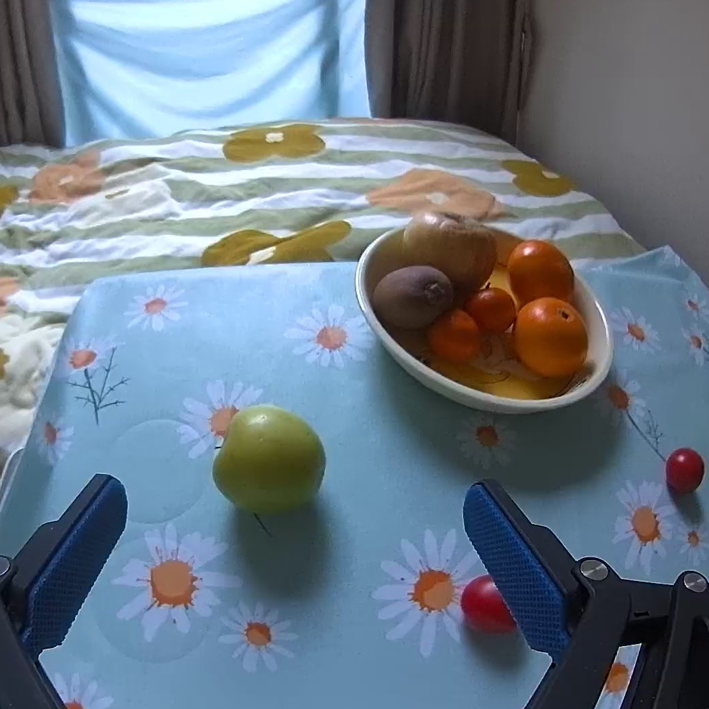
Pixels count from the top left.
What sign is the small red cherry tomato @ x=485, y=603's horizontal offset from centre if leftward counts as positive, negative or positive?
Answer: negative
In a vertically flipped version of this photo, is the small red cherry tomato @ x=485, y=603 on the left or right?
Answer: right
